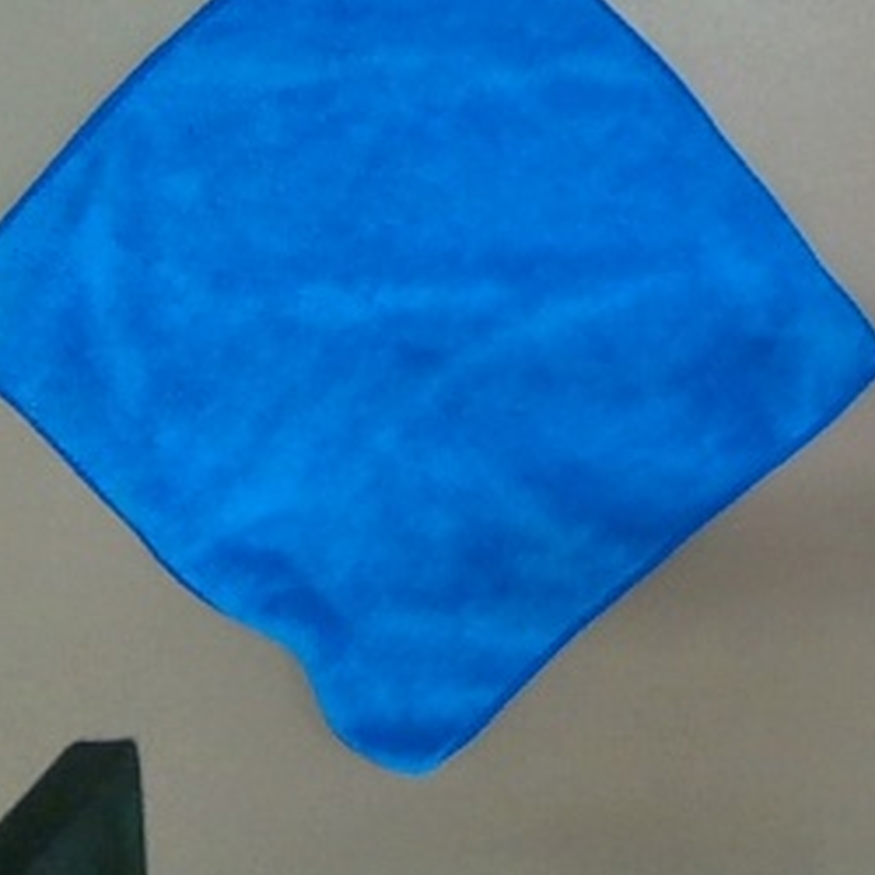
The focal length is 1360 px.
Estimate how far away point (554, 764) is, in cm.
57.9
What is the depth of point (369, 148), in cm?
54.4
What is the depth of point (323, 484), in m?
0.561
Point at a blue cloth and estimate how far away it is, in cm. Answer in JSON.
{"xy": [404, 299], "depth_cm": 55.1}
